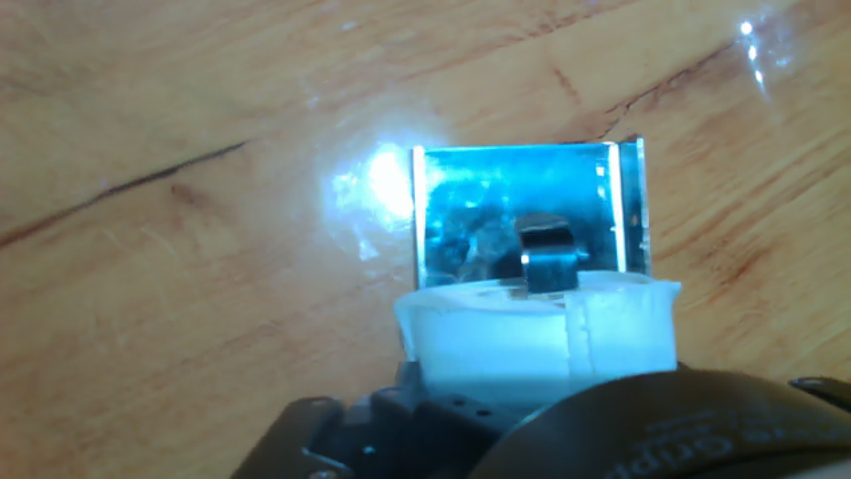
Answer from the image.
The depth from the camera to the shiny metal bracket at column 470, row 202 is 27.5 cm.
